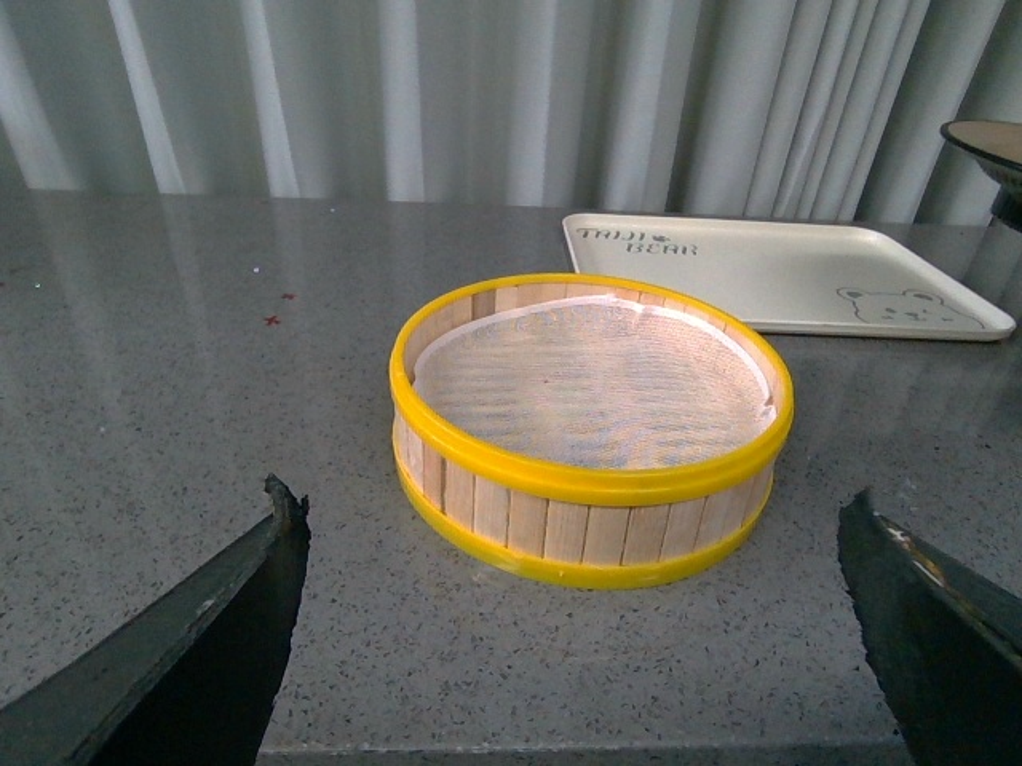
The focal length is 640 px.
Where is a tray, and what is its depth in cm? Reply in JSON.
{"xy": [781, 272], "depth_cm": 66.2}
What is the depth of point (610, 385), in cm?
39.5
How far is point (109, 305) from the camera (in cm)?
52.3
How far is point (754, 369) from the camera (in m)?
0.37
